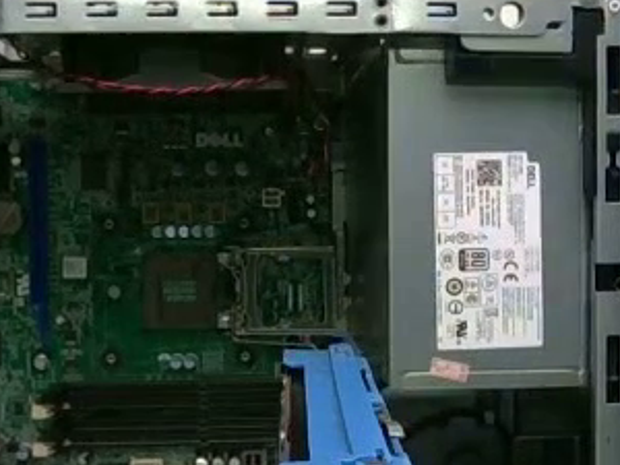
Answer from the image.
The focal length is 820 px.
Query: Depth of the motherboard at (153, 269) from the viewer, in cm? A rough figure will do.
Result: 45 cm
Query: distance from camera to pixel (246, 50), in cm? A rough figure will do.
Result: 31 cm
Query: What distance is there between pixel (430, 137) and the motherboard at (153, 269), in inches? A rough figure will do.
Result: 8 in
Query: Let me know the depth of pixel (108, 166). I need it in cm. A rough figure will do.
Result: 45 cm
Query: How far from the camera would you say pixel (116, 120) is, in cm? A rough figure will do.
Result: 45 cm
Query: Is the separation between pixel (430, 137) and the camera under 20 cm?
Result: no
